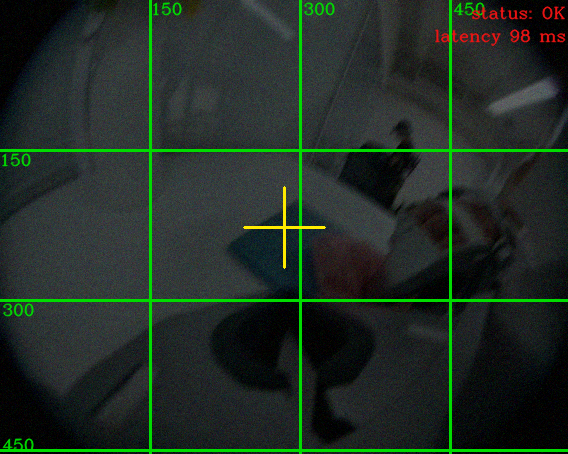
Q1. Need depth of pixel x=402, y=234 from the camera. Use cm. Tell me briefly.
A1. It's 10.3 cm away.

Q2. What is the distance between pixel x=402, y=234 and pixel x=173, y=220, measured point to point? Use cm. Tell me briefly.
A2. The distance is about 25.1 cm.

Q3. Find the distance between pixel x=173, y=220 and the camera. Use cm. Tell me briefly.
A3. About 13.9 cm from the camera.

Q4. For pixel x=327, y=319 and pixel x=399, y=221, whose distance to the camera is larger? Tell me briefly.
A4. My answer is pixel x=399, y=221.

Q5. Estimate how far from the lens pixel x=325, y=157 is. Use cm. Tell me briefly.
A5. Pixel x=325, y=157 sits about 119.6 cm away.

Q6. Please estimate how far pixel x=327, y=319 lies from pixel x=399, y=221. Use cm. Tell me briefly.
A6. Somewhere around 12.8 cm.

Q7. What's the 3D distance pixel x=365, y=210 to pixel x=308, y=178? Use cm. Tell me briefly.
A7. Approximately 21.5 cm.

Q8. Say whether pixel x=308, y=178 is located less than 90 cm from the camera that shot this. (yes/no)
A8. yes

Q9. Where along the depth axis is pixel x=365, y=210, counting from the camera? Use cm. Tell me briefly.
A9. 38.5 cm or so.

